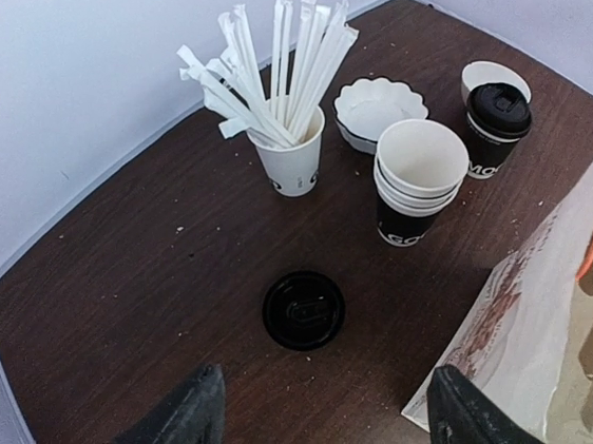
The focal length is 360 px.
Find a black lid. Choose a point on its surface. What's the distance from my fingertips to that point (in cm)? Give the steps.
Where the fingertips would meet: at (327, 385), depth: about 9.3 cm
Black lid: at (303, 311), depth: about 37.4 cm
Forward = object depth - fingertip depth = 37.4 - 9.3 = 28.1 cm
Right of the fingertips: about -2.3 cm
Down from the fingertips: about 6.7 cm
Straight-line distance = sqrt(forward^2 + right^2 + down^2) = sqrt(28.1^2 + (-2.3)^2 + 6.7^2) = 29.0 cm
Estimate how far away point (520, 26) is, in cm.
66.9
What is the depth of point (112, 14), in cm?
38.3
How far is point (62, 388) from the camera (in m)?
0.326
